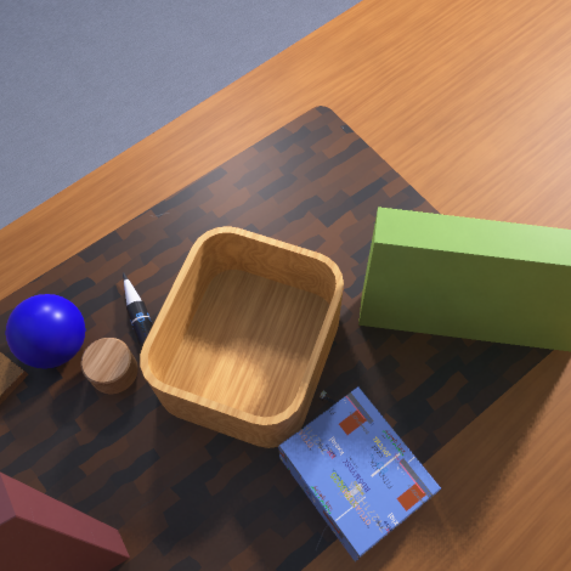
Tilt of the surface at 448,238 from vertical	90°
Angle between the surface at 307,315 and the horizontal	0°
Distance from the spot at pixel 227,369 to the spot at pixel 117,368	0.08 meters
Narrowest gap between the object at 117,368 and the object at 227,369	0.02 meters
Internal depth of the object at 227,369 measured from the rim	0.06 meters
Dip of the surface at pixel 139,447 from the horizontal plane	0°
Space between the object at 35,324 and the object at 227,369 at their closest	0.06 meters
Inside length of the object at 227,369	0.13 meters
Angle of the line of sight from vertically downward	27°
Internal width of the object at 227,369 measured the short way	0.11 meters
